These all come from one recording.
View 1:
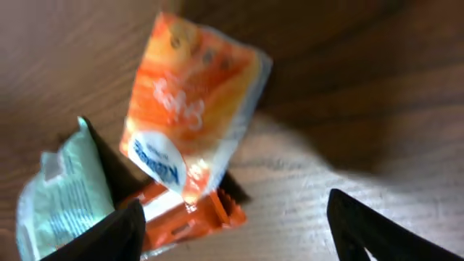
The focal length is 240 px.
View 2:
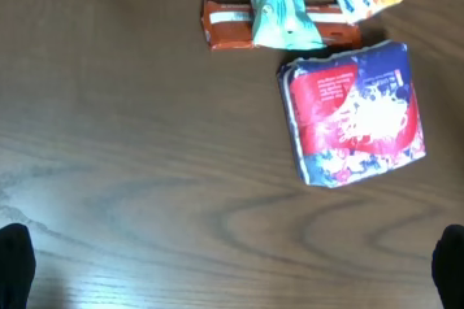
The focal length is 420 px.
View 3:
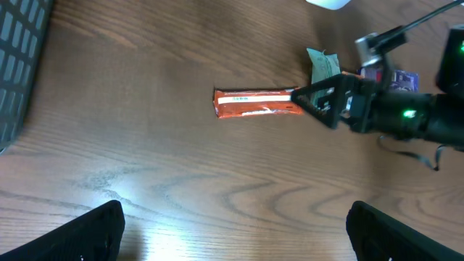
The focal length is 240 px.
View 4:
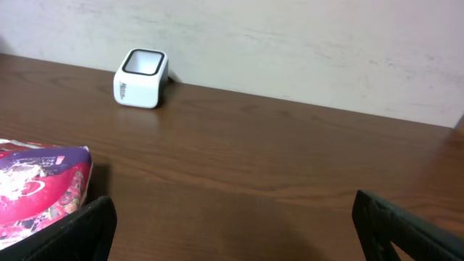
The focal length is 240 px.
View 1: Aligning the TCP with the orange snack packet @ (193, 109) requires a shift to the left.
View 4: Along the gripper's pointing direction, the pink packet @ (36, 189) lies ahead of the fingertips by 0.09 metres.
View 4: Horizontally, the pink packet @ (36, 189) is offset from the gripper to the left.
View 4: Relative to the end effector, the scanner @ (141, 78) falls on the left.
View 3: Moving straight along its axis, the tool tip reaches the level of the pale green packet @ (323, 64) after 0.39 metres.
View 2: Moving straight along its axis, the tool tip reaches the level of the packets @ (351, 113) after 0.29 metres.
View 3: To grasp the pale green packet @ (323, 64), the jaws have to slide right.
